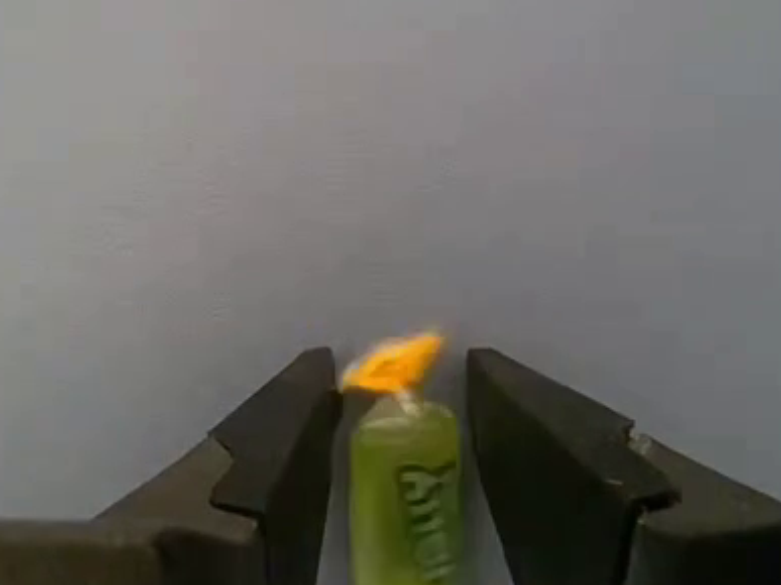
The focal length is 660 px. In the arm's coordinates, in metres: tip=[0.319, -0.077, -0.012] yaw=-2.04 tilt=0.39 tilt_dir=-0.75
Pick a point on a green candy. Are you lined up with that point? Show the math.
Green candy: pixel (404, 507)
Where the gripper would land: (391, 384)
Offset right in the image ≈ 0.000 m
Offset up in the image ≈ -0.017 m
Image right, in the arm's axes = (cos(yaw), sin(yaw)) = (cos(-2.04), sin(-2.04)) = (-0.452, -0.892)
Image up, in the arm's axes = (-sin(yaw), cos(yaw)) = (0.892, -0.452)
Move = offset right × image right + offset up × image up = 0.000 × (-0.452, -0.892) + (-0.017) × (0.892, -0.452) = (-0.015, 0.008) m
Target = tip + move = (0.319, -0.077) + (-0.015, 0.008) = (0.304, -0.069) m
Distance to move = √((-0.015)² + 0.008²) = 0.017 m
Lined up (within 0.02 m)? 0.017 < 0.02, so yes
